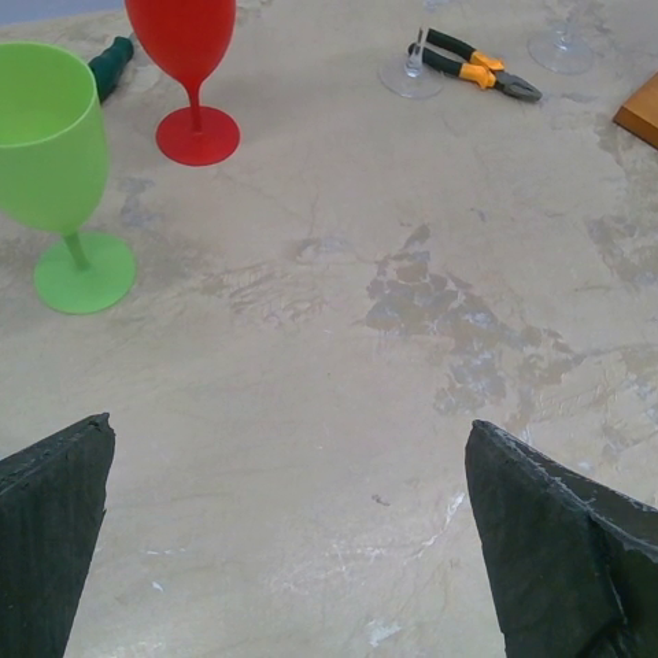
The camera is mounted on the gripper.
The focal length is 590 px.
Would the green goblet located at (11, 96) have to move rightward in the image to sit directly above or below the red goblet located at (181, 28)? Yes
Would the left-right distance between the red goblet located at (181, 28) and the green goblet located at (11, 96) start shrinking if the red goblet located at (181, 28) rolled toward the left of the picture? Yes
